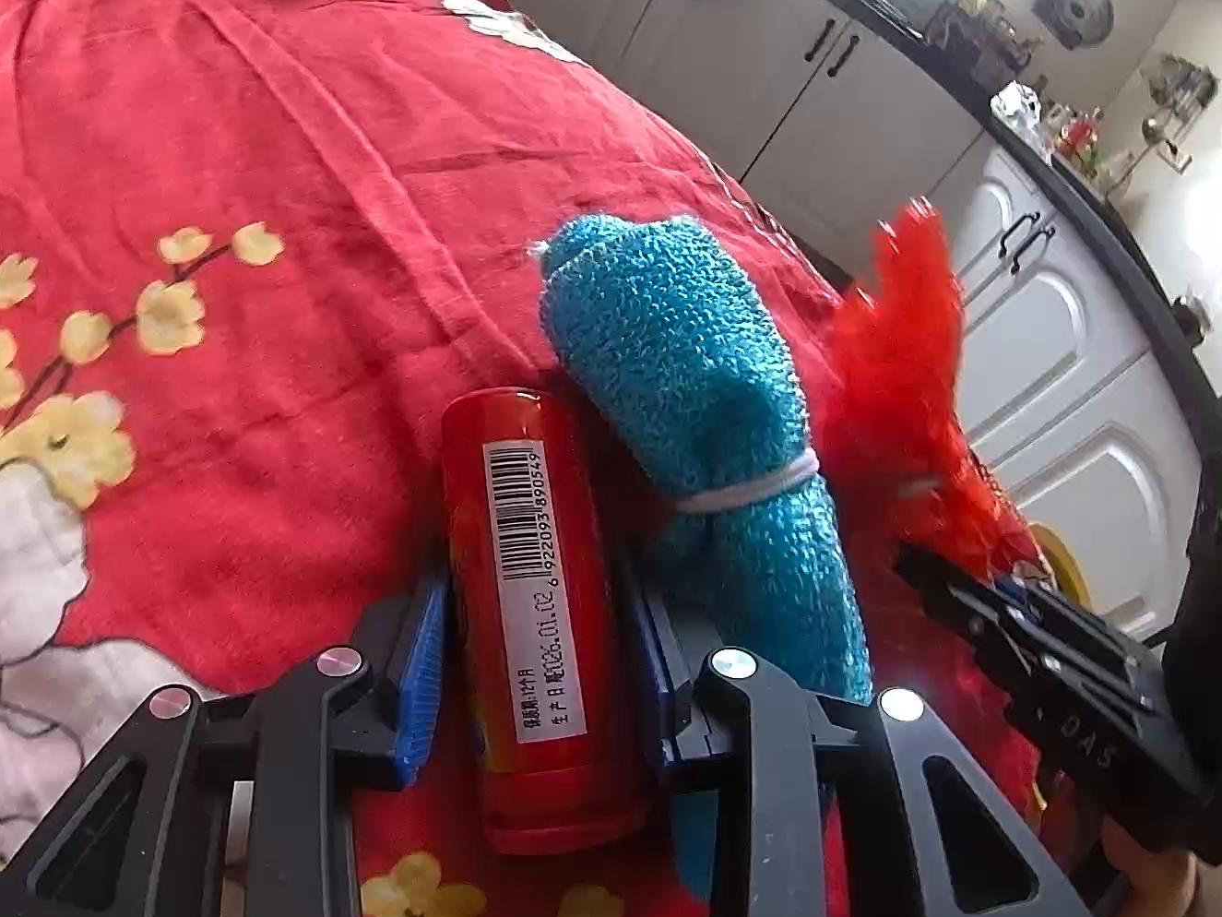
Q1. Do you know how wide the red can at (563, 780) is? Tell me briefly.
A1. 27 millimetres or so.

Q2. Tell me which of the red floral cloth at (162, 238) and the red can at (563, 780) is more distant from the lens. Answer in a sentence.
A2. The red floral cloth is the more distant one.

